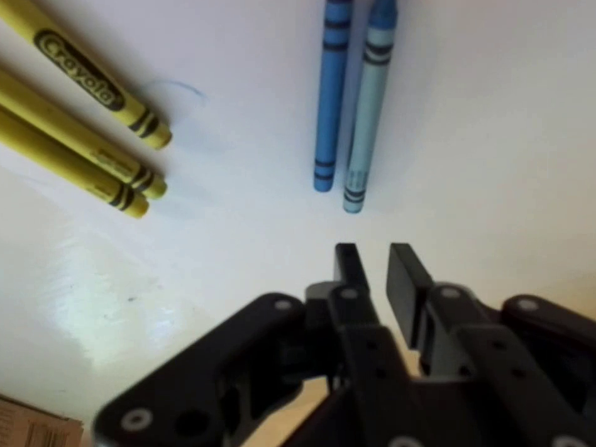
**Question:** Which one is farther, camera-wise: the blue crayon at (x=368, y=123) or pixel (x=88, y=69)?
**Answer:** That would be the blue crayon at (x=368, y=123).

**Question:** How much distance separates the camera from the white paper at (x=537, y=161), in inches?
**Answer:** That's 7 inches.

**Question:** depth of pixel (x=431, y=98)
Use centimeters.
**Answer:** Roughly 16 centimeters from the viewpoint.

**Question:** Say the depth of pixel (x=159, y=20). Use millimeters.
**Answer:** It's roughly 130 millimeters from the lens.

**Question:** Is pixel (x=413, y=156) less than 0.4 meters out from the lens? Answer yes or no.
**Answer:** yes

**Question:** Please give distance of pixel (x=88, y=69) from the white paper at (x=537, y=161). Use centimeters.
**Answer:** Roughly 17 centimeters.

